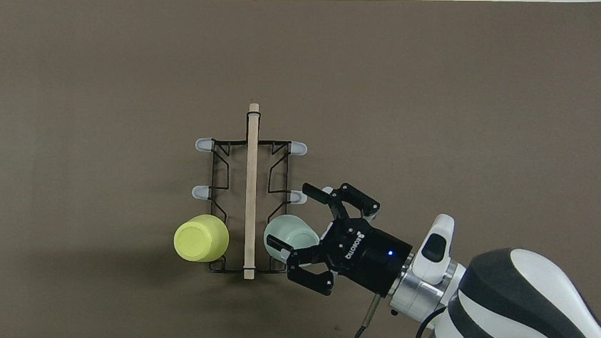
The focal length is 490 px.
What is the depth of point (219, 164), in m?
0.87
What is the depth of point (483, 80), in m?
0.88
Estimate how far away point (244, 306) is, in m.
0.84
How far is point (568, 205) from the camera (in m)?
0.85
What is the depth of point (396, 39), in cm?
89.0
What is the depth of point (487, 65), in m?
0.89
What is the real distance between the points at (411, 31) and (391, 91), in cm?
11.9
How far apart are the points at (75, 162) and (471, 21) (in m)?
0.76
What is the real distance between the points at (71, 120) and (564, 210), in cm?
88.4
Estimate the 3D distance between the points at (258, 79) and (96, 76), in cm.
29.4
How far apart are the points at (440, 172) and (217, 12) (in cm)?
49.7
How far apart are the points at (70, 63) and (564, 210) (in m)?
0.91
